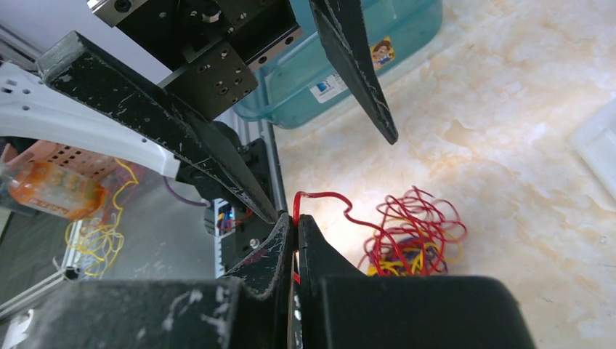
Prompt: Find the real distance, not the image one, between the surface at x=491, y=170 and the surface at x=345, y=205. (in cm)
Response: around 17.1 centimeters

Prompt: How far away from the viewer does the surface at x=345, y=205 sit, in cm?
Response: around 40.8 centimeters

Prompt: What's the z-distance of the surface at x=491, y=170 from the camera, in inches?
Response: around 13.1 inches

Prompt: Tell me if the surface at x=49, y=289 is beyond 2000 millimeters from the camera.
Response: no

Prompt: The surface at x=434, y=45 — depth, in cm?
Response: around 44.7 centimeters

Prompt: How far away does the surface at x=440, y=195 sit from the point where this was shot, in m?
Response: around 0.350 meters

